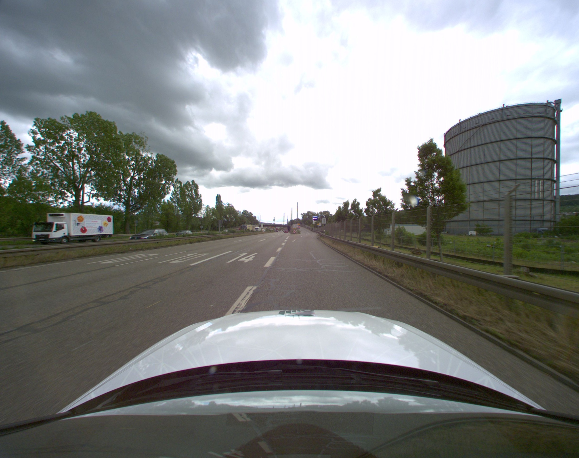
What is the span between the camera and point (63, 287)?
227 inches

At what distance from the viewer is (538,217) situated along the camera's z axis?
371 cm

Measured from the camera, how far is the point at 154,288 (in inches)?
220

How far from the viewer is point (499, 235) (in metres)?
4.47

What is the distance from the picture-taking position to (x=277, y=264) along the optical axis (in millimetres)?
8985

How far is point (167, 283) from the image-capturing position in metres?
6.16

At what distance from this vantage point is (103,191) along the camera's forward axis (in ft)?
124

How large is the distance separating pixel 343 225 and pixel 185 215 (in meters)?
67.7

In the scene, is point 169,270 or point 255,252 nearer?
point 169,270

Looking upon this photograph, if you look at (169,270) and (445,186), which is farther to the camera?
(445,186)

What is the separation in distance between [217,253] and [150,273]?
656cm

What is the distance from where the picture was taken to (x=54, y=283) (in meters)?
6.20

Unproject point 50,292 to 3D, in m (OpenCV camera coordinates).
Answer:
(-5.91, 1.54, 5.26)

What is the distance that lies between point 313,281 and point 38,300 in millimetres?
6189

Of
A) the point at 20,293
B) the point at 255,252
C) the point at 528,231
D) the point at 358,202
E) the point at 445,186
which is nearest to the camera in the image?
the point at 528,231

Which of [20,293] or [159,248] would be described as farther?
[159,248]

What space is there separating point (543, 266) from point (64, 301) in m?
27.7

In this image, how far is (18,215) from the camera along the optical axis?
30046mm

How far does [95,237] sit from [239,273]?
33885 millimetres

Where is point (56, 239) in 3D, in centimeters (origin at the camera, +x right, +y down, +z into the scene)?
(-2717, 135, 2487)

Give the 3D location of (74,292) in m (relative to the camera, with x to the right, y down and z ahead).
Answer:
(-5.25, 1.54, 5.20)

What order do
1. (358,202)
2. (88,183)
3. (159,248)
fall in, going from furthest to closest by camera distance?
(88,183)
(358,202)
(159,248)

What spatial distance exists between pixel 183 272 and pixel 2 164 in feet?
127
